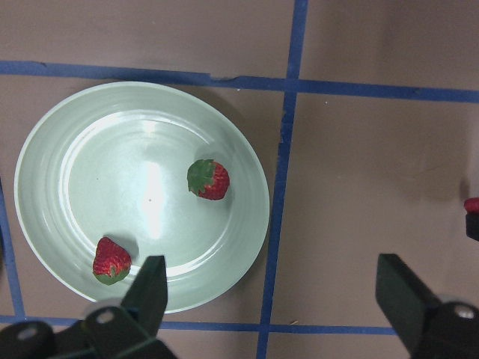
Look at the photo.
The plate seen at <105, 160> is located 0.18 m from the end effector's fingertips.
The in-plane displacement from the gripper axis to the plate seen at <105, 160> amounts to 0.13 m left and 0.03 m up.
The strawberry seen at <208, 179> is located 0.12 m from the end effector's fingertips.
